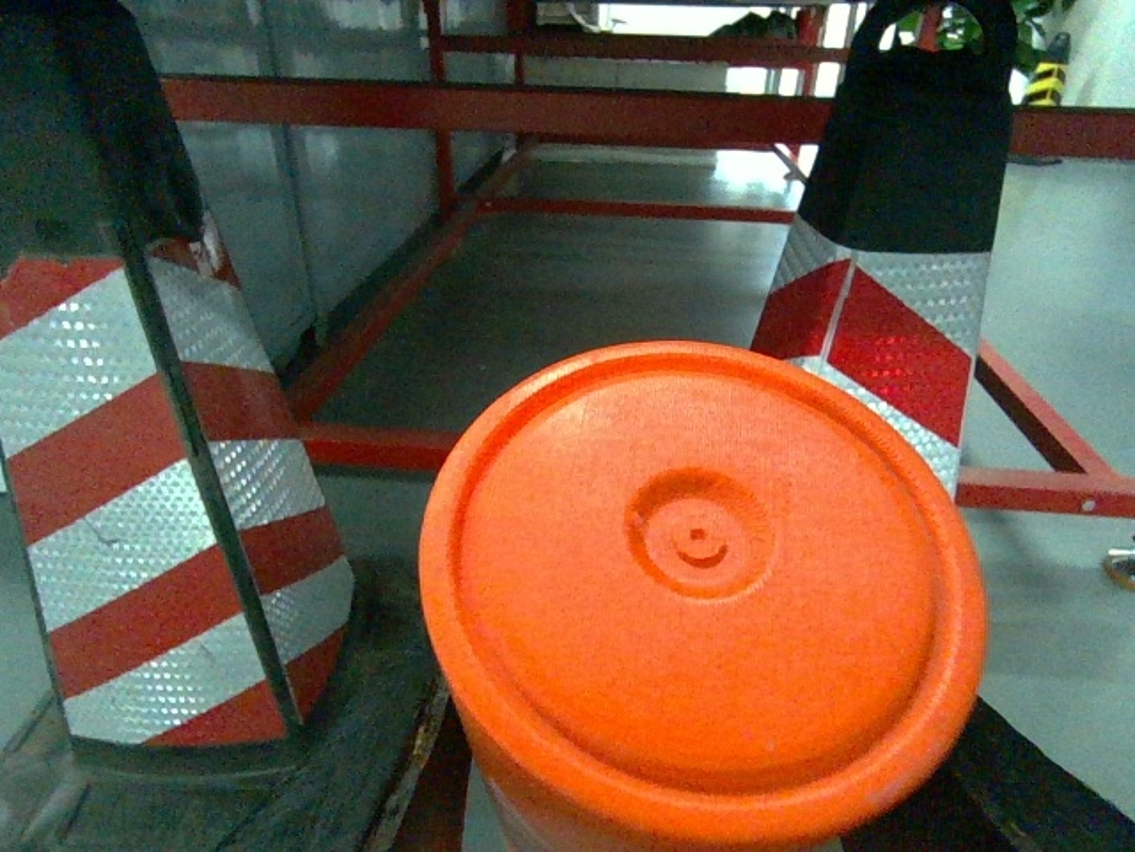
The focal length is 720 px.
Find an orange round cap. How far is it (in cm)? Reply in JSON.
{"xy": [703, 595], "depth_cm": 6.3}
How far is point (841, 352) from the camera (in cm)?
47.5
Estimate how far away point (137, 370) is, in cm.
44.6
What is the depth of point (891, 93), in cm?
42.8
